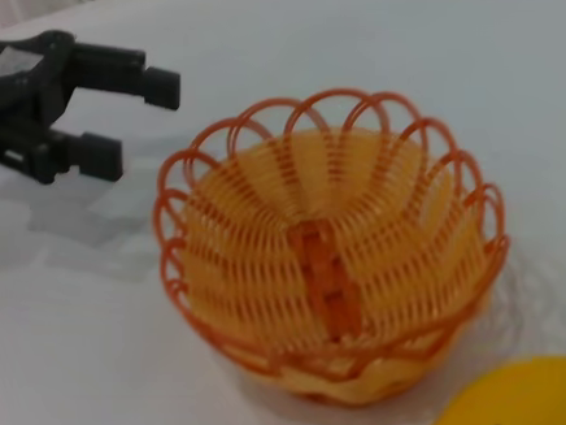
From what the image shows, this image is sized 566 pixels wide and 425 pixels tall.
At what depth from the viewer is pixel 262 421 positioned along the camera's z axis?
0.254 meters

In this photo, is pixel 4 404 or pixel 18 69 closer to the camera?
pixel 4 404

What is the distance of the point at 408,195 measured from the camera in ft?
1.019

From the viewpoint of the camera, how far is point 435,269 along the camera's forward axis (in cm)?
28.4

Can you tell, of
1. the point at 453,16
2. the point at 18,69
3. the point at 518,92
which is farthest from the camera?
the point at 453,16

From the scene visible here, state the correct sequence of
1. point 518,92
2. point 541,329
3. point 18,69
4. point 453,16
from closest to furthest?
point 541,329
point 18,69
point 518,92
point 453,16

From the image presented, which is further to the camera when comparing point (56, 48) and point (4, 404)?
point (56, 48)

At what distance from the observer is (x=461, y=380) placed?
0.254m

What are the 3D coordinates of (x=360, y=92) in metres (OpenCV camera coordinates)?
(0.042, -0.064, 0.425)

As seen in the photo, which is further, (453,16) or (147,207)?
(453,16)

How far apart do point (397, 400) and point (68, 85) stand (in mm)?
222

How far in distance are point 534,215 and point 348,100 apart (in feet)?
0.500

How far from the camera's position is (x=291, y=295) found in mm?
289

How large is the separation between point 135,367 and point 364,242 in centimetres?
9.9

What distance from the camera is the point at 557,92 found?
0.411 m

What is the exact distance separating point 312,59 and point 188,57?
0.307 feet

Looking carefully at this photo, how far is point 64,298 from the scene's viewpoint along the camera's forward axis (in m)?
0.332

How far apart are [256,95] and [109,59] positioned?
0.395 feet

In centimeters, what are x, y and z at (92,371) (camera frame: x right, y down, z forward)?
(-7.0, 5.8, 29.0)

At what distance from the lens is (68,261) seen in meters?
0.355

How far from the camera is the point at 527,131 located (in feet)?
1.254

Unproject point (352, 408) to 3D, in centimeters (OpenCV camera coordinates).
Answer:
(2.2, 6.3, 25.2)

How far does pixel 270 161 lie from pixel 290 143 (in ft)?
0.039
